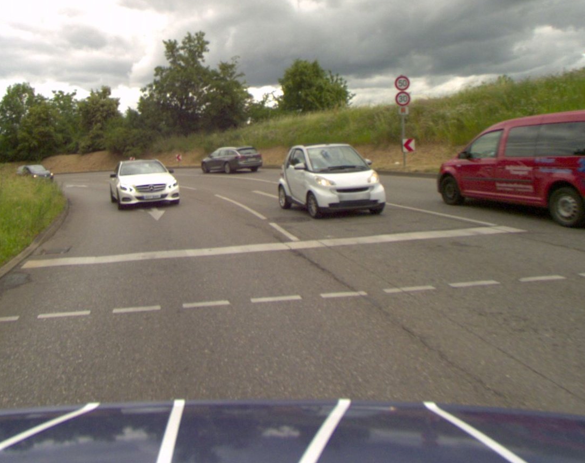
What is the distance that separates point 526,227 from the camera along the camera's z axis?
30.6ft

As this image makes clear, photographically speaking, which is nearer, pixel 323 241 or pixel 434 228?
pixel 323 241

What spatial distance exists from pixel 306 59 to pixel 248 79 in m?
6.29

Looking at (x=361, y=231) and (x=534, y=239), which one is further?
(x=361, y=231)

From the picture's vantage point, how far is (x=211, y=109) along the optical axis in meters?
40.8

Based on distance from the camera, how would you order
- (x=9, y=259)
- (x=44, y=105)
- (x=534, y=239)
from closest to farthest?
(x=9, y=259), (x=534, y=239), (x=44, y=105)

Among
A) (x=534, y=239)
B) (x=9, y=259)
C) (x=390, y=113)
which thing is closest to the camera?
(x=9, y=259)

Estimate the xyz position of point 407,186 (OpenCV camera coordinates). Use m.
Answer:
(3.24, -1.43, 15.92)

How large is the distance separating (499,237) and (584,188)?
1337mm

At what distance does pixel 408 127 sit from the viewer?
2427cm

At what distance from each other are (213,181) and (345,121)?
11.3 meters

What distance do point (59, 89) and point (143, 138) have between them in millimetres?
19748

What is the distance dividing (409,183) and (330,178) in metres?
7.27

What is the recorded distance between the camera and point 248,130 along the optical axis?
37994 mm

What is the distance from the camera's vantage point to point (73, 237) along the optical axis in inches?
387

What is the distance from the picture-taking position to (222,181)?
2152cm

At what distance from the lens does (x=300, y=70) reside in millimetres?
44543

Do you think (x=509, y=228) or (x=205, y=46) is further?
(x=205, y=46)

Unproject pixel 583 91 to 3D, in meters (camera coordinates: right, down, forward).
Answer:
(9.91, -5.13, 19.63)

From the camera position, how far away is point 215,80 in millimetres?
41436

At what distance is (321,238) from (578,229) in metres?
4.02

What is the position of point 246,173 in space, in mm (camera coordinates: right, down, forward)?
(-2566, -2952, 25126)

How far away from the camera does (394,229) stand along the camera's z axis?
9.40 m
